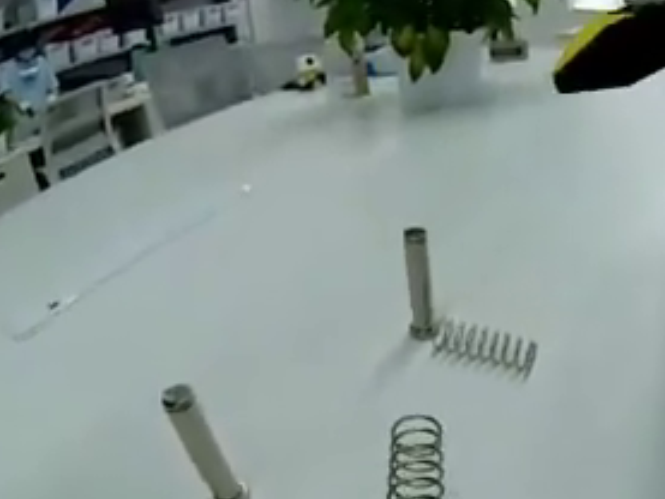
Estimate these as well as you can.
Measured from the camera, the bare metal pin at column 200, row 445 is 6.7 inches away.
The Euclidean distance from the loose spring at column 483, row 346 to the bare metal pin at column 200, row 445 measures 5.7 inches.
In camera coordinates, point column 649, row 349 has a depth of 8.4 inches.
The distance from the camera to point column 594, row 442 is 6.8 inches.
